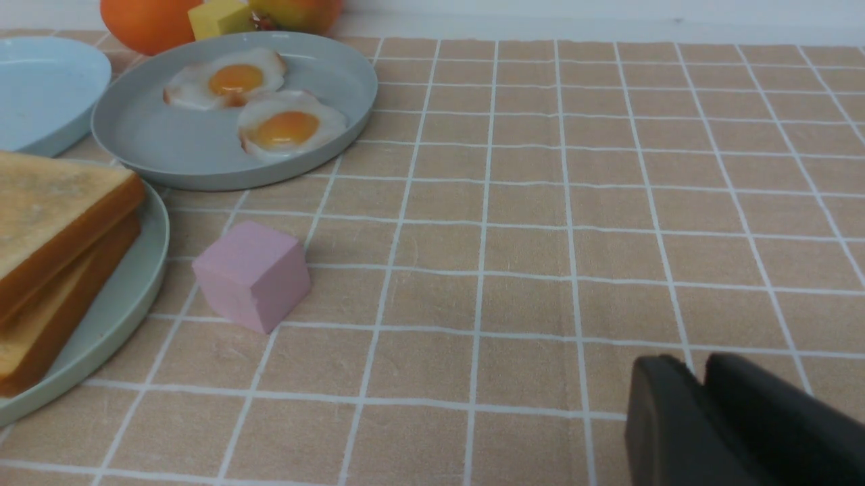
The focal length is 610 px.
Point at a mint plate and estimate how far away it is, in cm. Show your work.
Pixel: (128, 297)
Opposite edges: (38, 408), (168, 217)
Size in pixels = sqrt((168 - 38)^2 + (408 - 217)^2) = 231 px
Actual size ≈ 10.7 cm
Distance = focal length * actual size / size in pixels = 610 * 10.7 / 231 = 28.3 cm
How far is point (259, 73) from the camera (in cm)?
45.5
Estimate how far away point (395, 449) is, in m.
0.247
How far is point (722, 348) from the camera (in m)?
0.281
